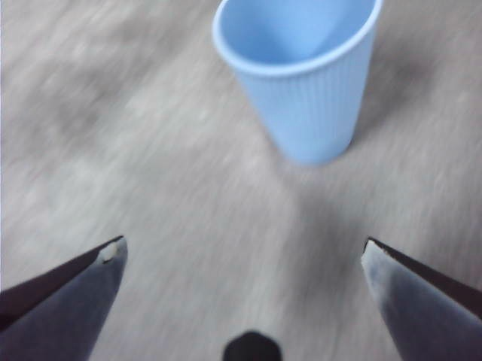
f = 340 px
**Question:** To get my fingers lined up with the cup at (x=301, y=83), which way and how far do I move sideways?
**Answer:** 1.0 inches right

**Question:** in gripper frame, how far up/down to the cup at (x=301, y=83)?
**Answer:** 2.2 inches up

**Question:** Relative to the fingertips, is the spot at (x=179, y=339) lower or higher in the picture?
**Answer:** lower

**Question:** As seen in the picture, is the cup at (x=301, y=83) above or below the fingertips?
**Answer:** above

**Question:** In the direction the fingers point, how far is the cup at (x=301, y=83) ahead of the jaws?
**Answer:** ~1.8 inches

